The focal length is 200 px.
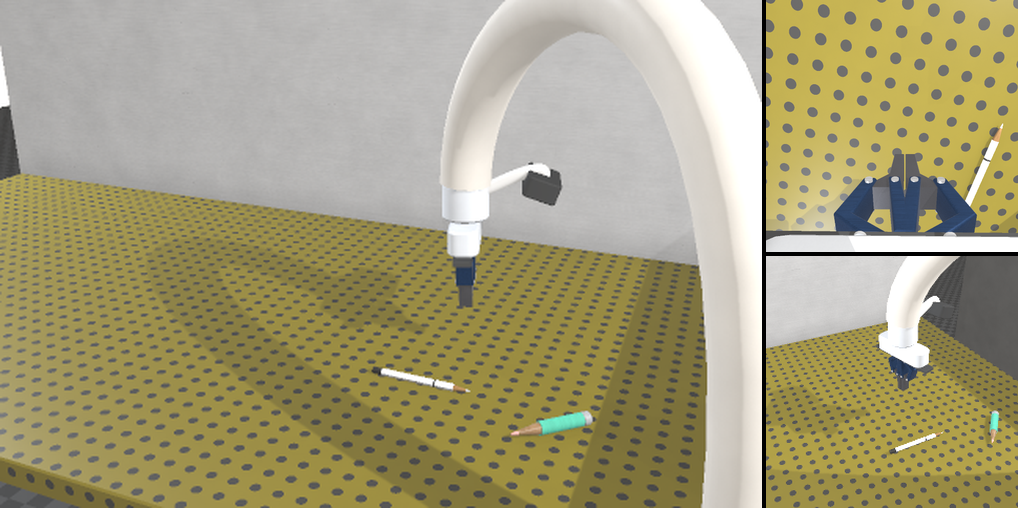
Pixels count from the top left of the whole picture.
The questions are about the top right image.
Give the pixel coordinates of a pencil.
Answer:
(983, 166)

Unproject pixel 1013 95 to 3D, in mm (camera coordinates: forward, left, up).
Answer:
(193, -121, 30)

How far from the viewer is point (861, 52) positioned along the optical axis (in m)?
0.187

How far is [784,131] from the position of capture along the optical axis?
0.704 ft

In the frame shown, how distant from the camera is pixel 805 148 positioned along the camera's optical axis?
220 millimetres

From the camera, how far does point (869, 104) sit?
7.95 inches

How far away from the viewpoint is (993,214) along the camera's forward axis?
23.6cm

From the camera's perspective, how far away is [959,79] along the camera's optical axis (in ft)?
0.625

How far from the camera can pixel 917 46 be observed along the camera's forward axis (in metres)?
0.183

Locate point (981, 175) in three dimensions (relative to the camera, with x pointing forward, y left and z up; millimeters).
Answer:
(212, -97, -53)

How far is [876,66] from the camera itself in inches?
7.50
